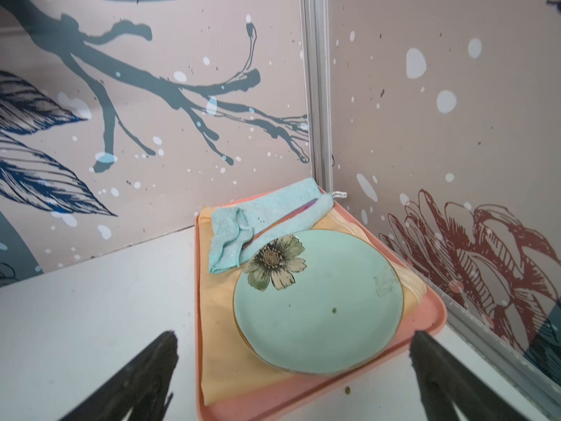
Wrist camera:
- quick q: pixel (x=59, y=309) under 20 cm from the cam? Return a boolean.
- false
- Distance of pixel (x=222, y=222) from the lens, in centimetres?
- 42.6 cm
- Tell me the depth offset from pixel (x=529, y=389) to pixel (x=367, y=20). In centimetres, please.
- 8.7 cm
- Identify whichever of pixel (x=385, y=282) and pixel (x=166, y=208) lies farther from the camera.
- pixel (x=166, y=208)
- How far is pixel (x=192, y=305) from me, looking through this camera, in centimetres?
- 32.5 cm
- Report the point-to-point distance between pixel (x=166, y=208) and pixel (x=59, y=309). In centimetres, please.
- 21.4 cm
